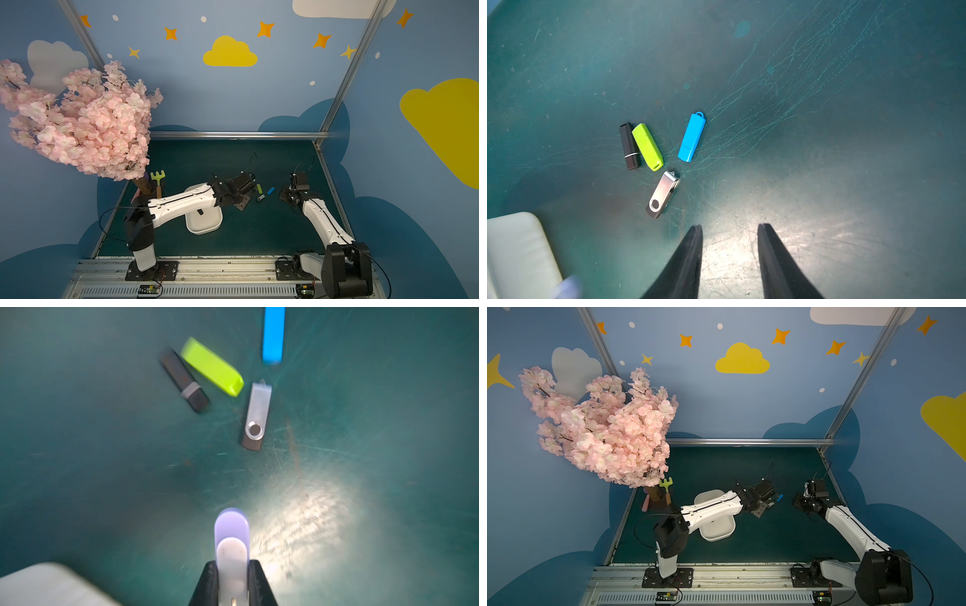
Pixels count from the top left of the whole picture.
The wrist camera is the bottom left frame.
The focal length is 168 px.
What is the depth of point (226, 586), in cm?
8.1
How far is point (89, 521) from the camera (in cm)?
17.6
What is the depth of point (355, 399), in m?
0.148
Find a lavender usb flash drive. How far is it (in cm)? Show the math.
Position in the image: (231, 526)
Edge pixels: (215, 557), (249, 557)
Size in pixels = 249 - 215 = 34 px
Physical size ≈ 1.6 cm
Distance from the camera = focal length · physical size / size in pixels = 168 · 1.6 / 34 = 7.9 cm
